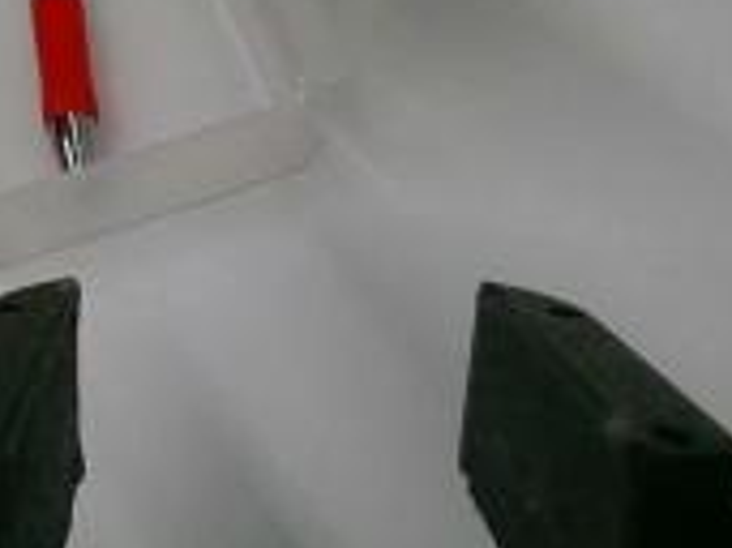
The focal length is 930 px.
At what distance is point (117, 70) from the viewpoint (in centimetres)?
19.7

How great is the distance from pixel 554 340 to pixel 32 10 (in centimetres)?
15.2

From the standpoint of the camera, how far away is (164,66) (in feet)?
0.649

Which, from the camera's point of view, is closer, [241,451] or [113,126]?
[241,451]

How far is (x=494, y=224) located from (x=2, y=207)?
0.089 meters

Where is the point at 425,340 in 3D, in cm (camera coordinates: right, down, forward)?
(0.9, 1.1, 16.2)

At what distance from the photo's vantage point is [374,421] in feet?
0.506

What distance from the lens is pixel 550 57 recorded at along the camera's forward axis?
0.196 metres

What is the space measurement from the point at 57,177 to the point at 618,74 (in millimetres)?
110

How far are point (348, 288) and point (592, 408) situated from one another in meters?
0.091

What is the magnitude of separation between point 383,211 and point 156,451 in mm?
61

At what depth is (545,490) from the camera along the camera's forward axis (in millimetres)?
87

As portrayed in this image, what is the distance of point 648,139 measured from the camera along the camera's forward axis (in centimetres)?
18.4

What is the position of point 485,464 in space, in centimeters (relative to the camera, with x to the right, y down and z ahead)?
(1.2, 2.0, 10.0)

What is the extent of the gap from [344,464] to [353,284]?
0.034 m

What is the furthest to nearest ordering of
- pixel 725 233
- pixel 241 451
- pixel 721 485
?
pixel 725 233 → pixel 241 451 → pixel 721 485

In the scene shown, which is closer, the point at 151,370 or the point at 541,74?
the point at 151,370

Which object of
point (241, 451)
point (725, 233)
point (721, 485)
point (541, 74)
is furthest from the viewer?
point (541, 74)

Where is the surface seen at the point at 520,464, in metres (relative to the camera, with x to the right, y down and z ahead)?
(0.014, 0.018, 0.093)

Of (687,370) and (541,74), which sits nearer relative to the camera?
(687,370)

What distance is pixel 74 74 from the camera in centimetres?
18.3

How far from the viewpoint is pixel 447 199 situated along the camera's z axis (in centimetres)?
17.8

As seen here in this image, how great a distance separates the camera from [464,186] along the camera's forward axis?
179 millimetres
